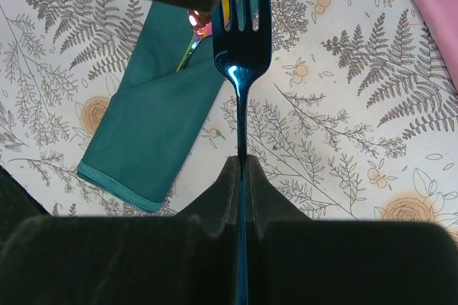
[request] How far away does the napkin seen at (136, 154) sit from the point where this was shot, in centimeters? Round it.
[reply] The camera is 27 centimeters from the napkin seen at (136, 154).
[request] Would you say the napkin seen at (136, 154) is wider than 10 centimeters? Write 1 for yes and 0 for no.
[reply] 0
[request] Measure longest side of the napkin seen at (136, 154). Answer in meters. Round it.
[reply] Approximately 0.15 meters.
